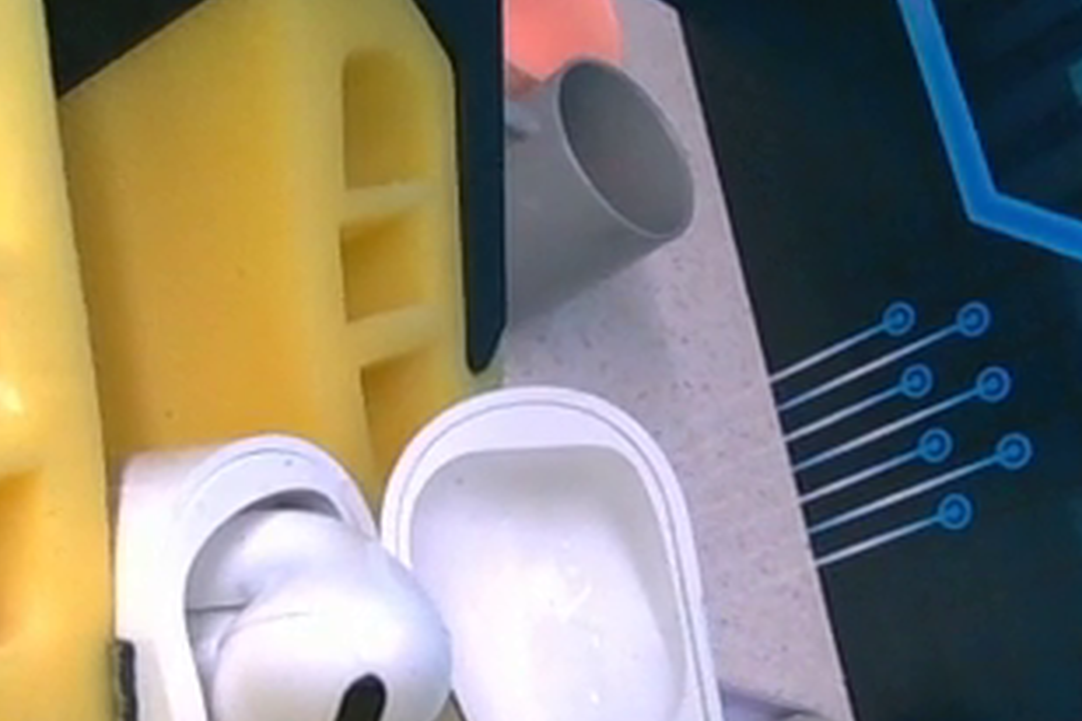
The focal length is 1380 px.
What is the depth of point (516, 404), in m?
0.094
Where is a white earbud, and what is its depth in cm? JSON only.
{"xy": [323, 649], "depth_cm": 8.3}
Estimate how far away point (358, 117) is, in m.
0.104
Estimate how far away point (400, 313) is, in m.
0.106
